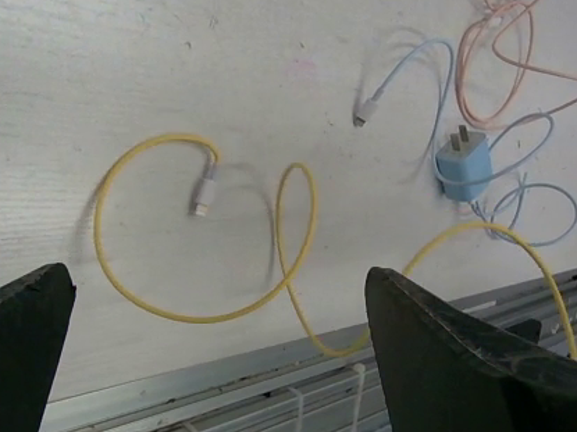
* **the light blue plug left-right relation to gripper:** right
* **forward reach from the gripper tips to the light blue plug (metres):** 0.227
